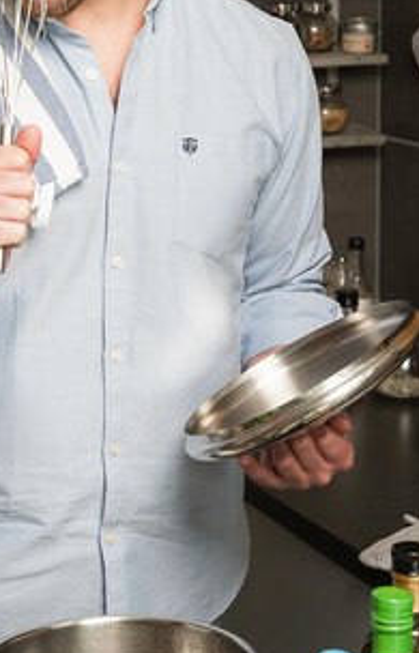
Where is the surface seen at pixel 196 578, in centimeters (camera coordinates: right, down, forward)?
(-1, 25, 192)

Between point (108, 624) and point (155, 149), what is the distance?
58 cm

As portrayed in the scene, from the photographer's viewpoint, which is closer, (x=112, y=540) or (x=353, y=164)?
(x=112, y=540)

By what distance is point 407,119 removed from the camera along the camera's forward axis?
3324 millimetres

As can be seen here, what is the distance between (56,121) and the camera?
5.88 feet

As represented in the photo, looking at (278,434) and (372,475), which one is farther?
(372,475)

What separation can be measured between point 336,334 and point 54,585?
0.40 meters

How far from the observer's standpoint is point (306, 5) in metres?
3.29

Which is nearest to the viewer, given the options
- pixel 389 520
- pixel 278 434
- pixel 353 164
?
pixel 278 434

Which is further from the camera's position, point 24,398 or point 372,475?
point 372,475

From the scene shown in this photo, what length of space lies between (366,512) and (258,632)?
36 centimetres

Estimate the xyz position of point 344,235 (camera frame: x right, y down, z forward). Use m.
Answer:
(0.24, -0.16, 3.41)

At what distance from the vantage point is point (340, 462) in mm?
1703

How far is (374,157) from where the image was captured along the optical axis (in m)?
3.41

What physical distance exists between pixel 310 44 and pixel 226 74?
1.37 metres

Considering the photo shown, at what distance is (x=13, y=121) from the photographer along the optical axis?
1.76 m

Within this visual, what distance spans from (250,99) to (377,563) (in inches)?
22.9

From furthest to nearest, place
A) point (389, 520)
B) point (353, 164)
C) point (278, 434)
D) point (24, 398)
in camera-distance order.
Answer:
point (353, 164) > point (389, 520) > point (24, 398) > point (278, 434)

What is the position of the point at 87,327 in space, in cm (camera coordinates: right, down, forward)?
(-12, 0, 180)

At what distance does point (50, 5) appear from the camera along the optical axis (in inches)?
69.0

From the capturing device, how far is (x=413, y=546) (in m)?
1.21

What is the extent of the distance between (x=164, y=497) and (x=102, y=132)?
14.2 inches

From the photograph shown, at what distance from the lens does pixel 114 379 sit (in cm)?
180
